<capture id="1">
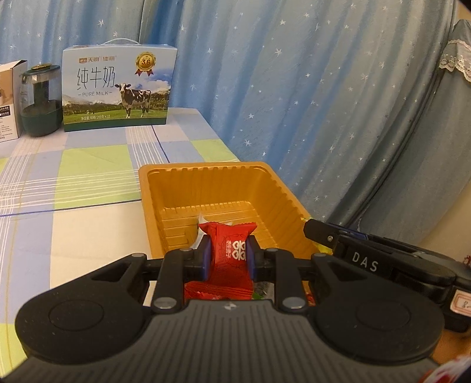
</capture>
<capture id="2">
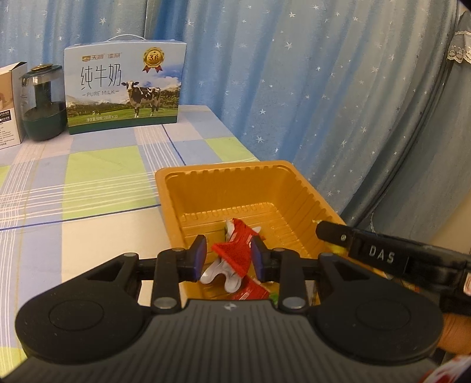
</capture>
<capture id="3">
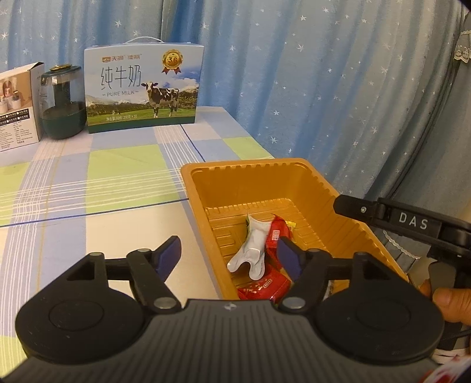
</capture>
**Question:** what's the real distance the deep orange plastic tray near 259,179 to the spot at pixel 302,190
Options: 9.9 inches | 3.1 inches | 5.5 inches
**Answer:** 3.1 inches

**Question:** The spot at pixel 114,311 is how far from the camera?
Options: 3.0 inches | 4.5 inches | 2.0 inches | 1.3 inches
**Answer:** 2.0 inches

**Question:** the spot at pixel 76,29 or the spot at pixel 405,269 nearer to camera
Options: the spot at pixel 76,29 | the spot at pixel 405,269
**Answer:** the spot at pixel 76,29

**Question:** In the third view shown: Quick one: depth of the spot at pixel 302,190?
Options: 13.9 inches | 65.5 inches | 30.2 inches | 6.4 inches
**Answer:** 13.9 inches

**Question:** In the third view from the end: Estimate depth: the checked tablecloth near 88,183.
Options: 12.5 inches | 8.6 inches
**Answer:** 12.5 inches

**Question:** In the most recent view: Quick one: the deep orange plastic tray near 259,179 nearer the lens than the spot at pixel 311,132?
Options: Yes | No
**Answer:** Yes

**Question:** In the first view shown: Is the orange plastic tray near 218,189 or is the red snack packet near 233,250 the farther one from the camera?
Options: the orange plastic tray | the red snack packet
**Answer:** the orange plastic tray

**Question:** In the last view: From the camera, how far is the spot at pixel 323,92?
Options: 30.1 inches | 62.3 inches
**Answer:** 30.1 inches

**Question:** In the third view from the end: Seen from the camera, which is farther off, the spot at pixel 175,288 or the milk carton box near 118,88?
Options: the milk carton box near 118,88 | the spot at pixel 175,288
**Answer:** the milk carton box near 118,88

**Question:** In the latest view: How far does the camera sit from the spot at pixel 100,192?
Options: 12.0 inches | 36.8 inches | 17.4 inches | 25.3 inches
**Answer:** 12.0 inches

